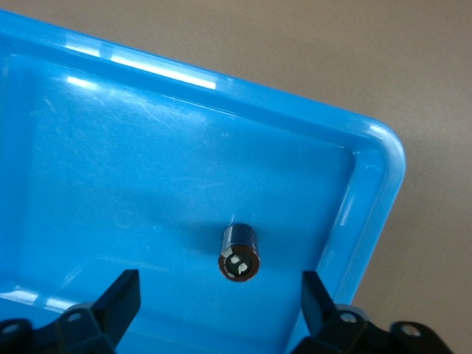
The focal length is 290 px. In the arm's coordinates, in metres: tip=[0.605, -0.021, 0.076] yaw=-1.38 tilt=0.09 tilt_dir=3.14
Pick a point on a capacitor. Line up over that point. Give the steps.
Capacitor: pixel (238, 261)
Going straight down, the gripper lands at: (224, 257)
Offset right in the image: about 0.010 m
Offset up in the image: about -0.003 m
Image right, in the arm's axes = (cos(yaw), sin(yaw)) = (cos(-1.38), sin(-1.38)) = (0.190, -0.982)
Image up, in the arm's axes = (-sin(yaw), cos(yaw)) = (0.982, 0.190)
Move = offset right * image right + offset up * image up = 0.010 * (0.190, -0.982) + (-0.003) * (0.982, 0.190) = (-0.001, -0.010) m
Target = tip + move = (0.605, -0.021) + (-0.001, -0.010) = (0.604, -0.031) m
Length of the move = sqrt((-0.001)^2 + (-0.010)^2) = 0.010 m
Already lined up (within 0.02 m)? 0.010 < 0.02, so yes
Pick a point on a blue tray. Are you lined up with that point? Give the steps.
Blue tray: pixel (135, 153)
Going straight down, the gripper lands at: (224, 257)
Offset right in the image: about -0.074 m
Offset up in the image: about 0.072 m
Image right, in the arm's axes = (cos(yaw), sin(yaw)) = (cos(-1.38), sin(-1.38)) = (0.190, -0.982)
Image up, in the arm's axes = (-sin(yaw), cos(yaw)) = (0.982, 0.190)
Move = offset right * image right + offset up * image up = -0.074 * (0.190, -0.982) + 0.072 * (0.982, 0.190) = (0.057, 0.086) m
Target = tip + move = (0.605, -0.021) + (0.057, 0.086) = (0.662, 0.065) m
Length of the move = sqrt(0.057^2 + 0.086^2) = 0.103 m
Lined up (within 0.02 m)? 0.103 >= 0.02, so no
